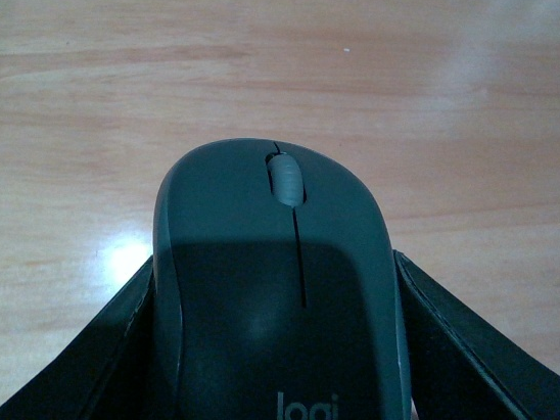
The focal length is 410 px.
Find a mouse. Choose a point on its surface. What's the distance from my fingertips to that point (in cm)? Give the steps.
Where the fingertips would meet: at (270, 271), depth ~ 10.0 cm
Mouse: at (277, 325), depth ~ 7.3 cm
Ahead = object depth - fingertip depth = 7.3 - 10.0 = -2.7 cm
Right of the fingertips ~ -0.1 cm
Down from the fingertips ~ 0.4 cm
Straight-line distance = sqrt(ahead**2 + right**2 + down**2) = sqrt((-2.7)**2 + (-0.1)**2 + 0.4**2) = 2.7 cm
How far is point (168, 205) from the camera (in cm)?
9.1
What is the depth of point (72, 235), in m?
0.137
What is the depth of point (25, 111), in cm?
16.1
